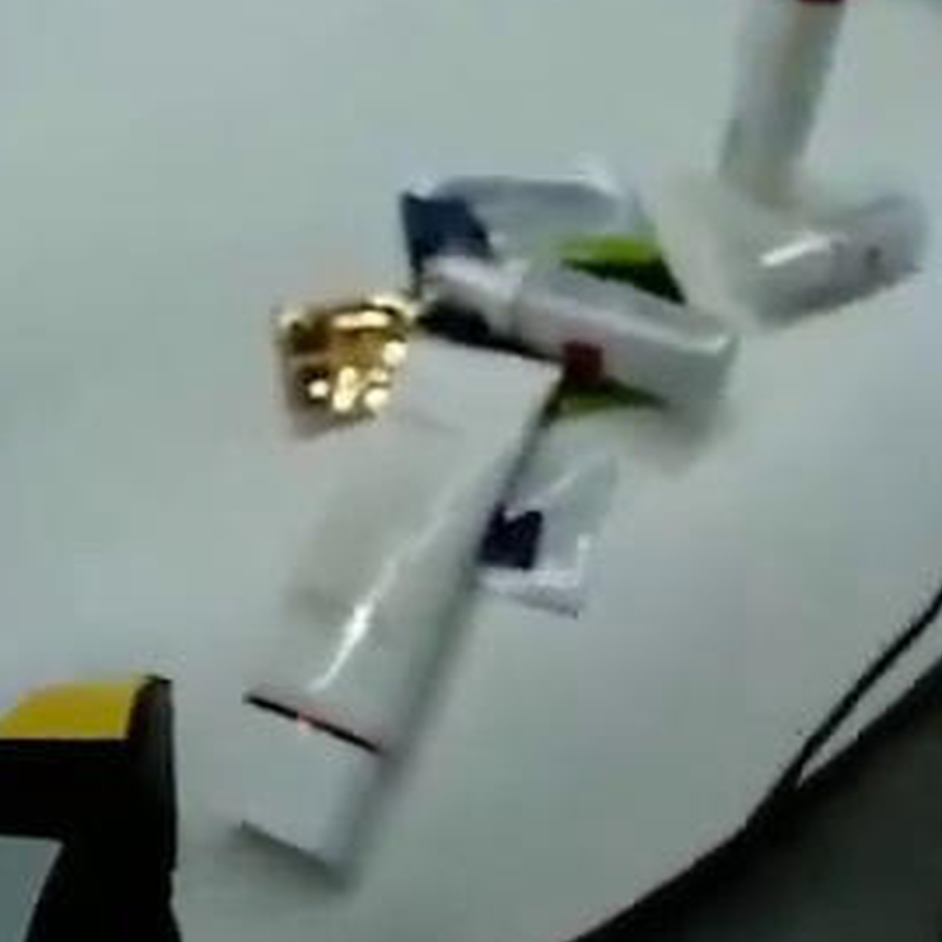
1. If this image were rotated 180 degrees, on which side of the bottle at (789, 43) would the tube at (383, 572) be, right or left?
Right
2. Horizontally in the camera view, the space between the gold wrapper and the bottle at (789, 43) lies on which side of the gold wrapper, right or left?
Right
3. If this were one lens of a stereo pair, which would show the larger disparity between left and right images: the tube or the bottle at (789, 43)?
The tube
